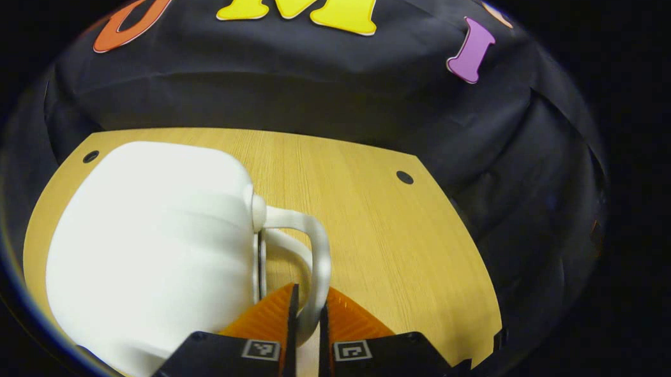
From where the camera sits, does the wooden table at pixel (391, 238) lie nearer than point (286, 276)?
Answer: no
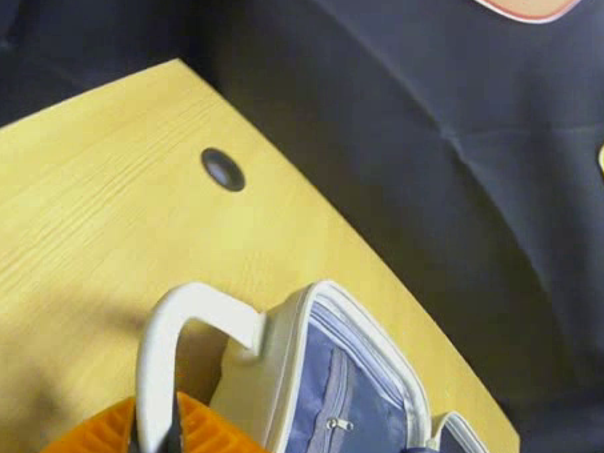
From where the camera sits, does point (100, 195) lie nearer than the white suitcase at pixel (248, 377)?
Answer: no
